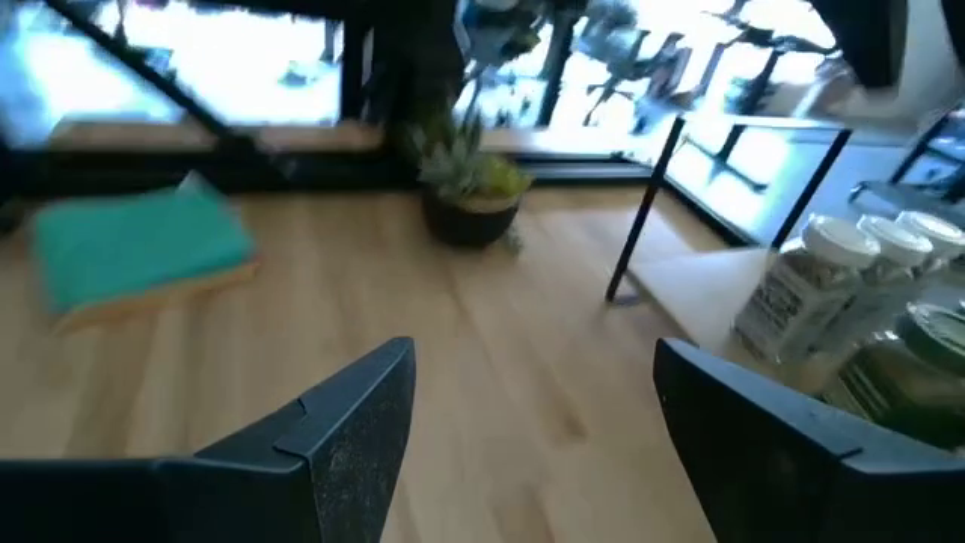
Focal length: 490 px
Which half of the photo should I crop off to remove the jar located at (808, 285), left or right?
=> right
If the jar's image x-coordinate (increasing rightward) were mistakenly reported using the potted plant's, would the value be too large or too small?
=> too small
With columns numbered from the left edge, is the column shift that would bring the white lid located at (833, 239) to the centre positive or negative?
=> negative
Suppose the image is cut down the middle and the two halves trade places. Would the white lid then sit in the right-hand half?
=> no
